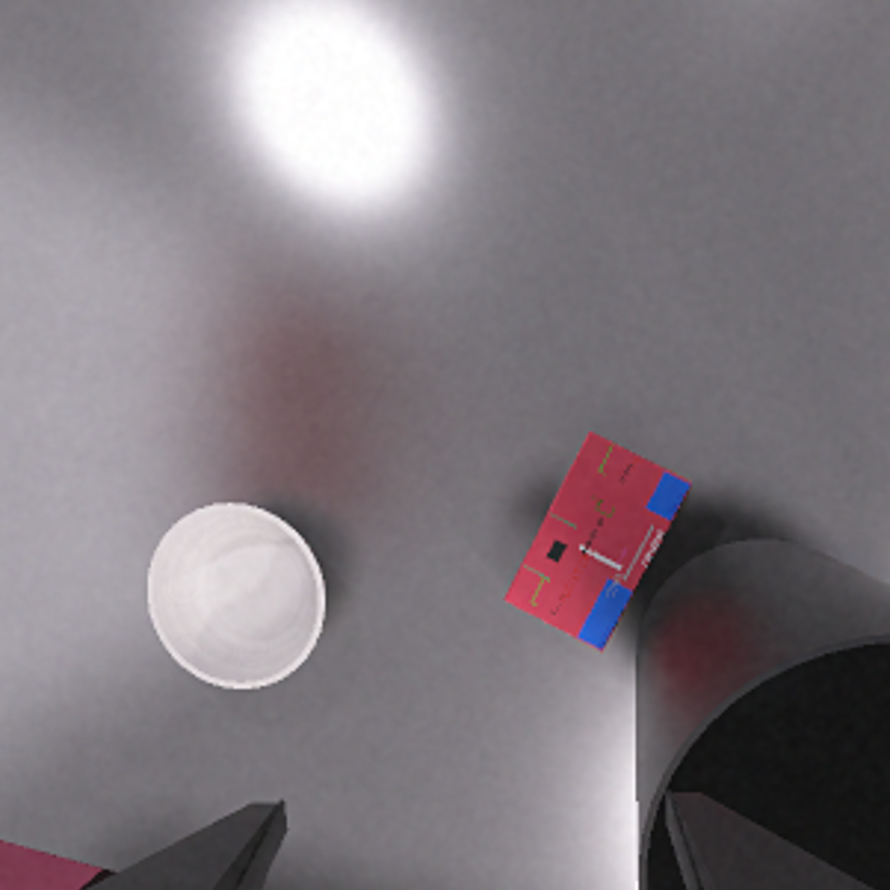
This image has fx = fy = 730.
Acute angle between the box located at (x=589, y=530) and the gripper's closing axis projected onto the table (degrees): 62 degrees
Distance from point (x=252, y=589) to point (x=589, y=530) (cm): 16.8 cm
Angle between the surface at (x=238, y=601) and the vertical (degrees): 90 degrees
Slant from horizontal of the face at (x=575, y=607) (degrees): 0 degrees
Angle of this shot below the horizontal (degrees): 77 degrees
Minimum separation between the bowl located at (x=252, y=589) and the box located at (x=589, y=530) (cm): 8.1 cm
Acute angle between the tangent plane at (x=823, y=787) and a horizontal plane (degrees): 87 degrees
